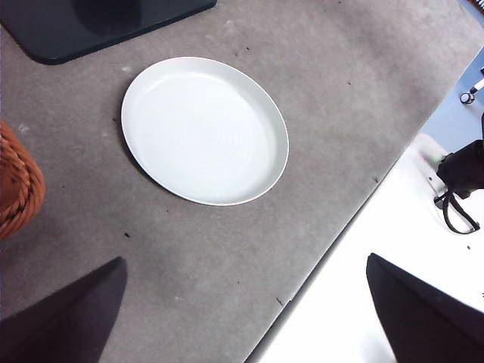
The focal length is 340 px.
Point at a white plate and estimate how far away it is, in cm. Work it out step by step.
Location: (205, 128)
Endpoints: (133, 81), (277, 181)
Apparent size = √((277 − 133)² + (181 − 81)²) = 175 px
Physical size ≈ 18.6 cm
Distance from the camera = focal length × physical size ÷ apparent size = 340 × 18.6 ÷ 175 = 36.1 cm
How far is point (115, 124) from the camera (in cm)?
35.3
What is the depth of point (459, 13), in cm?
78.7
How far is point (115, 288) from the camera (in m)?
0.11
